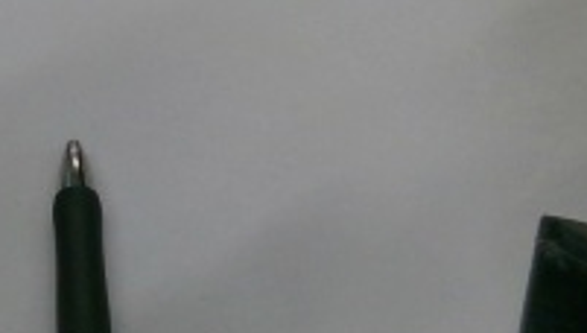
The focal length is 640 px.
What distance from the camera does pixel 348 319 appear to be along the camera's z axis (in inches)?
6.05

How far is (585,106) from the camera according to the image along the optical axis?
0.21 meters

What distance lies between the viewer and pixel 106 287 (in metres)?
0.14

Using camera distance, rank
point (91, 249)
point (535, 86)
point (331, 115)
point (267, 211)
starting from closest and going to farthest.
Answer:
point (91, 249), point (267, 211), point (331, 115), point (535, 86)

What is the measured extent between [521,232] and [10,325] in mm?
131

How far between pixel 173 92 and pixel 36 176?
4.6 centimetres

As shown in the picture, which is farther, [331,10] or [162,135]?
[331,10]

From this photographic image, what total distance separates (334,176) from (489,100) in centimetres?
5.7

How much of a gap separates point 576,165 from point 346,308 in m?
0.08

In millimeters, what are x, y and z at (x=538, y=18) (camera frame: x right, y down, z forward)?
(77, -47, 227)

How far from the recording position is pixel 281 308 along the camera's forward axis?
15.1cm

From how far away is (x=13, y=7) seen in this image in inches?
7.25

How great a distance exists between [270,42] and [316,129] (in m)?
0.03

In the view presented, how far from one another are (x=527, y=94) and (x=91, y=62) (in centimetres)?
12.9

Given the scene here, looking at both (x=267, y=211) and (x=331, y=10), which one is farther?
(x=331, y=10)

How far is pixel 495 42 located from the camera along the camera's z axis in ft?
0.71

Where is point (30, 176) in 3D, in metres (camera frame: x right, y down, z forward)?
(-0.068, 0.002, 0.155)

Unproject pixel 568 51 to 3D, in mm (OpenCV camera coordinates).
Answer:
(84, -36, 221)

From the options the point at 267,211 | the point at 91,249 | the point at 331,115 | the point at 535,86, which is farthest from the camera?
the point at 535,86

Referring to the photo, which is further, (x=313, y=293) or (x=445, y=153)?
(x=445, y=153)

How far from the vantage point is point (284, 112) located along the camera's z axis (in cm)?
18.3

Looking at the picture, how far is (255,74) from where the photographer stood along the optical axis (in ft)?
0.62

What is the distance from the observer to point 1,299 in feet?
0.45
